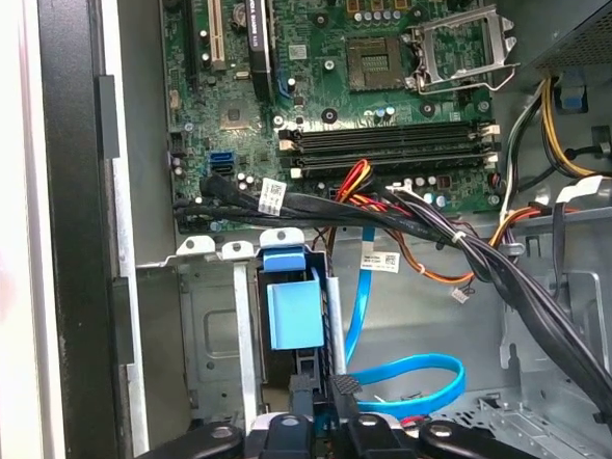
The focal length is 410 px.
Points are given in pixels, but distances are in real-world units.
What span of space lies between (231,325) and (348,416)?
20.3 cm

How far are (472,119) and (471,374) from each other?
195 millimetres

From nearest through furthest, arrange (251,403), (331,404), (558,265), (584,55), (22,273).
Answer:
(331,404) → (251,403) → (558,265) → (584,55) → (22,273)

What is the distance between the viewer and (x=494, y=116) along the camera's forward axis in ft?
1.077

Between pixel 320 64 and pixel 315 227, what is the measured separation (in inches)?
5.46

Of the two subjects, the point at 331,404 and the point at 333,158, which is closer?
the point at 331,404

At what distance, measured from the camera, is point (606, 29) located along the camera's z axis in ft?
0.803

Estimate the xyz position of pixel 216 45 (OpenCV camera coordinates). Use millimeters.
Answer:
(-65, -133, 297)

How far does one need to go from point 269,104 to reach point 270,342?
199 mm

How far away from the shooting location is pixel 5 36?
319mm

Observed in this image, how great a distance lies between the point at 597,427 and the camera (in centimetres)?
24.0

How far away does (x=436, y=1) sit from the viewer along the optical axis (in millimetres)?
321

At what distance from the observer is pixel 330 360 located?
0.565 ft

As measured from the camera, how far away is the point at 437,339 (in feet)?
1.059

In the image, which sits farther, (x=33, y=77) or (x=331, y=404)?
(x=33, y=77)

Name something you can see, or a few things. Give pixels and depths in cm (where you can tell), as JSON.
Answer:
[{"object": "blue wire", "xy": [414, 407]}, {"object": "motherboard", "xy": [379, 98], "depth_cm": 31.4}]

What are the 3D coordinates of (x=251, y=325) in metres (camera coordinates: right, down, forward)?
(-0.022, 0.039, 0.166)

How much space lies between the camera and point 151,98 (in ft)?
0.846
